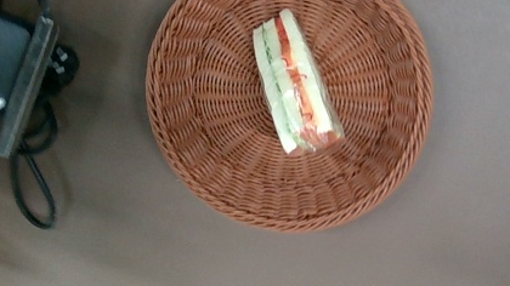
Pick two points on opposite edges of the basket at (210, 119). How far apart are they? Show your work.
Physical size ≈ 28.9 cm
Edges: (147, 89), (431, 89)
Size in the image = 431 - 147 = 284 px
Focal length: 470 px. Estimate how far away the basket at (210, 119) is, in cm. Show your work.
Depth = focal length × physical size / size in the image = 470 × 28.9 / 284 = 47.8 cm
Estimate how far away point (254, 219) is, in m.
0.522
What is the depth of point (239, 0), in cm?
48.9
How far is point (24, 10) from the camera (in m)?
0.516
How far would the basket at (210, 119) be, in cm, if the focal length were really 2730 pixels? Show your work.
Depth = focal length × physical size / size in the image = 2730 × 28.9 / 284 = 277.8 cm
